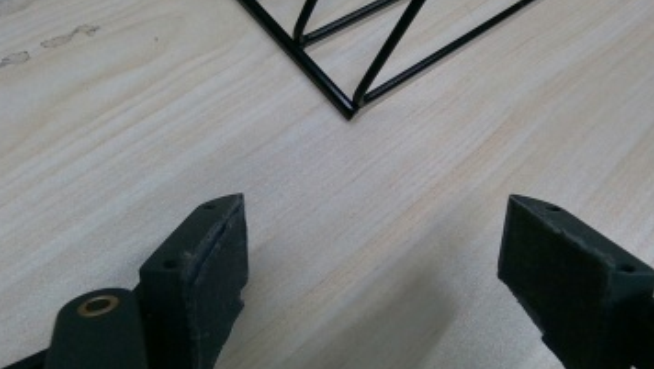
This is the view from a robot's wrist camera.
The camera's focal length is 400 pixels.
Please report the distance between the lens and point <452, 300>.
~11.5 centimeters
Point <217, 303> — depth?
~7.5 centimeters
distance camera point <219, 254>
~7.6 centimeters
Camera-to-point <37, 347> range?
~10.0 centimeters
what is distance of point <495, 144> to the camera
~14.0 centimeters
